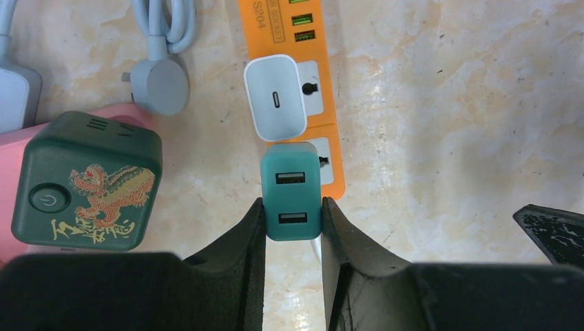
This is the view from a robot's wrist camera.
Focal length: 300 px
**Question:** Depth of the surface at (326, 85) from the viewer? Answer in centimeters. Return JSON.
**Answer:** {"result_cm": 19.2}

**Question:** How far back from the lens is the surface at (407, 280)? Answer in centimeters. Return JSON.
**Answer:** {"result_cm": 4.3}

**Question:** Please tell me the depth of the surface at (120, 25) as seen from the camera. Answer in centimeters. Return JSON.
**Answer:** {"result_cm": 20.2}

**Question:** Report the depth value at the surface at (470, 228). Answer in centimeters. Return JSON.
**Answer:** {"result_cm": 26.3}

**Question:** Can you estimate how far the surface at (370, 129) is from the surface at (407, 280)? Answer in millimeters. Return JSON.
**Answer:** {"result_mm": 199}

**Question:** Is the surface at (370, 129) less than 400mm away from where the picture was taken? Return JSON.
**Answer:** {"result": true}

